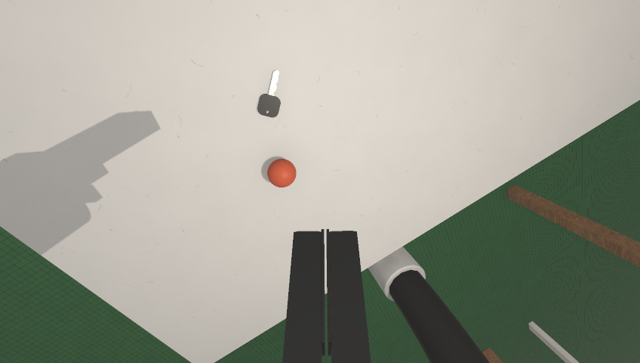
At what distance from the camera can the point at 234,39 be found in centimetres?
33.6

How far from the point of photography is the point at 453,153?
1.608ft

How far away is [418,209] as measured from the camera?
0.519 meters

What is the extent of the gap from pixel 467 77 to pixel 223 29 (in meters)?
0.356

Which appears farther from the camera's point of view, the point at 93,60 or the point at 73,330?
the point at 73,330

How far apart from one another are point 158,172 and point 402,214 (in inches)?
15.38

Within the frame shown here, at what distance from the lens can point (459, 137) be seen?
48.0 centimetres

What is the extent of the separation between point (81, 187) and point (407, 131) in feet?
1.469

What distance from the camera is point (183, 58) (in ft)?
1.079

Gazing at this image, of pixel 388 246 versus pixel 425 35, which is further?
pixel 388 246

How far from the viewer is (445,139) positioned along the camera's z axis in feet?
1.556

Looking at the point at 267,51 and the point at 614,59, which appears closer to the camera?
the point at 267,51

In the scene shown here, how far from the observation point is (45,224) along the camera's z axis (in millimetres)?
358

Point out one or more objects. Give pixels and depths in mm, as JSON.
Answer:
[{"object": "key", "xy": [270, 99], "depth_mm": 369}, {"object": "ball", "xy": [281, 172], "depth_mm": 377}]

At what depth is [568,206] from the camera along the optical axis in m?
1.739

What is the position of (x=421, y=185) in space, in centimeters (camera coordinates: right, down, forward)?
(17.7, 0.7, 49.9)

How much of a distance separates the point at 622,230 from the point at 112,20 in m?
2.945

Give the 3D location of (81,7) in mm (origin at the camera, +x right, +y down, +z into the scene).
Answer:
(-240, -174, 288)
